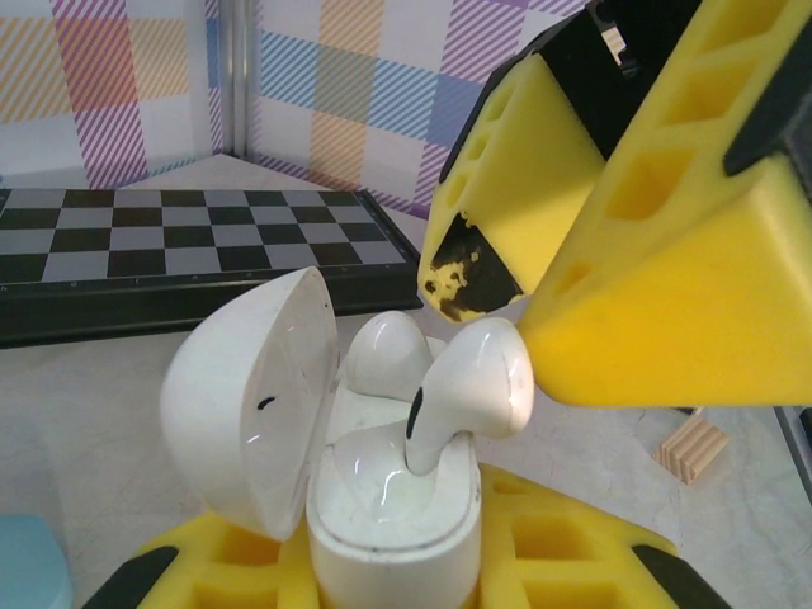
Which side of the lid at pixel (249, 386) needs a block so the white earbud at pixel (477, 387) can't slide sideways into it, left or right, from the camera's view?
right
In the camera view, does sliding the white earbud at pixel (477, 387) away from the lid mean moving it right or left?
right
